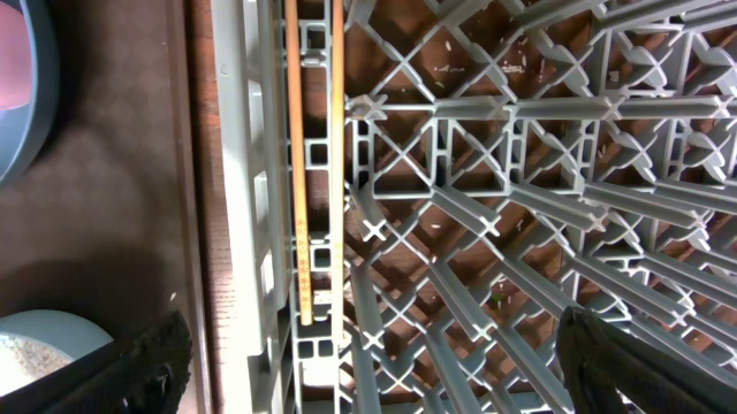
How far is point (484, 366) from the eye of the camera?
11.15 inches

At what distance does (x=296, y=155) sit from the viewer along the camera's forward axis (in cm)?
22.0

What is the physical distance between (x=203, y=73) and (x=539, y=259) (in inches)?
10.29

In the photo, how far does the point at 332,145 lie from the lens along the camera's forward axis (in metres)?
0.217

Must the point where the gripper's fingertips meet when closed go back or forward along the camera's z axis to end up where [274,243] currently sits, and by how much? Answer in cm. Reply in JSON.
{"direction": "forward", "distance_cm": 9.7}

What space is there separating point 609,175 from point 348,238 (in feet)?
0.611

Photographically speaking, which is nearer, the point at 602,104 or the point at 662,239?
the point at 602,104

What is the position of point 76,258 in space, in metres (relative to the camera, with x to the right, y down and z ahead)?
(-0.187, 0.034, 0.239)

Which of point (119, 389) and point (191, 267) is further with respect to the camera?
point (191, 267)

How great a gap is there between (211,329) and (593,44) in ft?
1.032

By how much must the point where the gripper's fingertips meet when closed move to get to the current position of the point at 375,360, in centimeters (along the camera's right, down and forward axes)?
(0.8, 7.9, 17.8)

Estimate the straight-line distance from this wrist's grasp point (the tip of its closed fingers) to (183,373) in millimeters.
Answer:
49

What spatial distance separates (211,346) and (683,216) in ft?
0.968

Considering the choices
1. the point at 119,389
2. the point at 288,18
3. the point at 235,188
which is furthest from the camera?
the point at 288,18

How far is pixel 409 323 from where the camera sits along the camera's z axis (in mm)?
255

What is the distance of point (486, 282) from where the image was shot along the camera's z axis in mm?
263

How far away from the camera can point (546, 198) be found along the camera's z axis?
0.680 feet

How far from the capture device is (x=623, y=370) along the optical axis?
0.227 feet

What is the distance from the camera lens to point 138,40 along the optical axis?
0.708 feet

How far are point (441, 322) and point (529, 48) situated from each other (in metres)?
0.194

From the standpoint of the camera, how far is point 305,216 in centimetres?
23.1

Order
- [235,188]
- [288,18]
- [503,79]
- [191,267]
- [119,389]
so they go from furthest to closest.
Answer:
[191,267] > [503,79] > [288,18] > [235,188] > [119,389]

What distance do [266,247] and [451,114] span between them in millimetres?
129

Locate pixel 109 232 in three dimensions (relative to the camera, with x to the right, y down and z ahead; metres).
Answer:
(-0.164, 0.018, 0.238)

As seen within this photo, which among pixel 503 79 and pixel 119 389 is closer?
pixel 119 389

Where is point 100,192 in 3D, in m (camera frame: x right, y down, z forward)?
(-0.166, -0.008, 0.232)

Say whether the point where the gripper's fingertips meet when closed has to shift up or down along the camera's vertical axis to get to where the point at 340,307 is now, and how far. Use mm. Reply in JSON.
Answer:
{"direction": "down", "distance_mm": 32}
